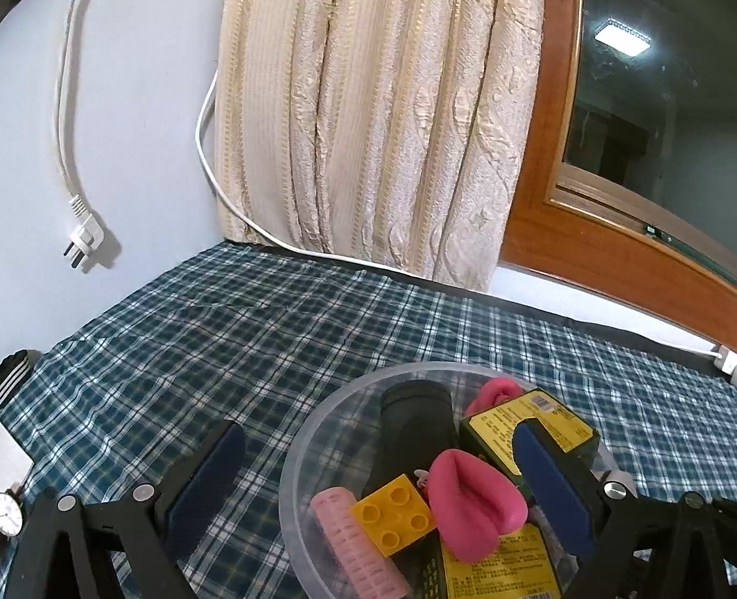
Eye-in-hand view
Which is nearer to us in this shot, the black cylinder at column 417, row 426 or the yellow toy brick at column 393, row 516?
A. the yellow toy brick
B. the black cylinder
A
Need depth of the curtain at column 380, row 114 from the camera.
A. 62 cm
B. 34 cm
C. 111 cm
B
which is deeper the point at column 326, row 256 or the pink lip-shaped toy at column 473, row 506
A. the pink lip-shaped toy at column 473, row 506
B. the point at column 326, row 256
B
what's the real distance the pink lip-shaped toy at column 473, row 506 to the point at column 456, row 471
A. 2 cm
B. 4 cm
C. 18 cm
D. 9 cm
A
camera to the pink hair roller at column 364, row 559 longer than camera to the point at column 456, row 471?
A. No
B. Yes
A
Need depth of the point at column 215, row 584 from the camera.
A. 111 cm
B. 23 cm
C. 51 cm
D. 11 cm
D
